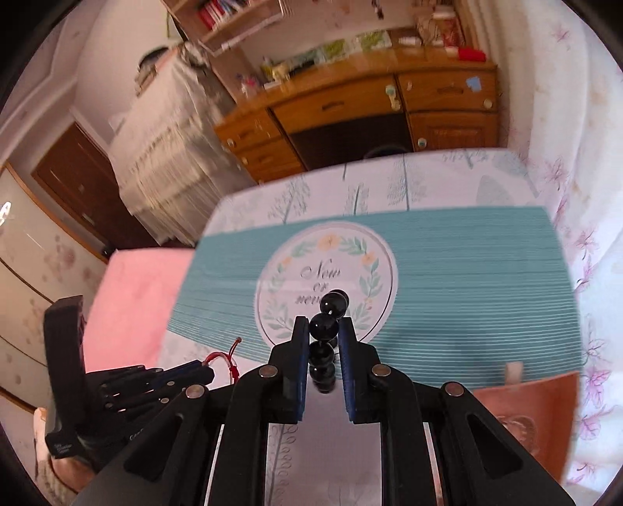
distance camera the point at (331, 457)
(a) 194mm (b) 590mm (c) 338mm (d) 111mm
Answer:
(a)
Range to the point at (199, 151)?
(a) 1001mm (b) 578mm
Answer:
(a)
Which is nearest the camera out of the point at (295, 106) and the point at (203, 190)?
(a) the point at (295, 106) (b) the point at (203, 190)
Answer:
(a)
